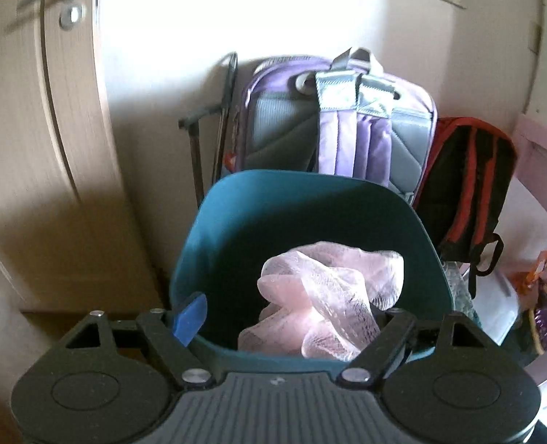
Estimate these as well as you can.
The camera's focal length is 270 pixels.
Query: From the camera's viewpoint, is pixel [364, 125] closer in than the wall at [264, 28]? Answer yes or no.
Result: Yes.
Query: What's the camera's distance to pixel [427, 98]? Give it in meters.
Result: Approx. 0.313 m.
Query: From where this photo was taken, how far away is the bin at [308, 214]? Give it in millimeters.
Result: Approx. 345 mm.
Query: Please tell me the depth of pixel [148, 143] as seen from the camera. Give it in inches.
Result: Approx. 22.8 in.
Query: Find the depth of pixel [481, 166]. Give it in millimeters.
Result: Approx. 454 mm.
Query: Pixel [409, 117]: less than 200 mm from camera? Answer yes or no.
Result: No.
